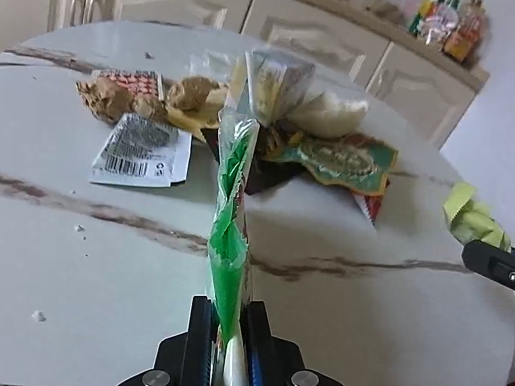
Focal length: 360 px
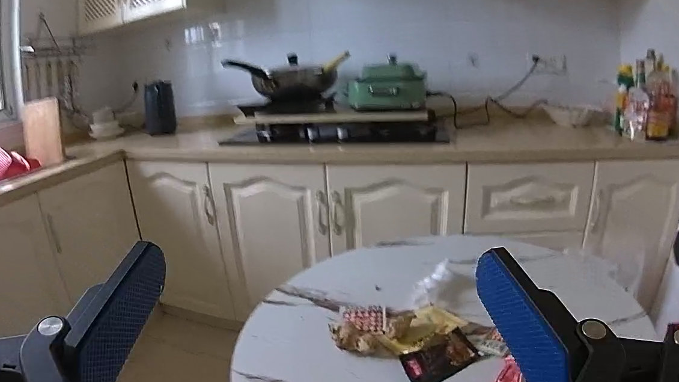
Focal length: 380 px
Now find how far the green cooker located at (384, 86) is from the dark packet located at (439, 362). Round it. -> 97 cm
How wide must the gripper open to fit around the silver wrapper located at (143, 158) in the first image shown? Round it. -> Roughly 7 cm.
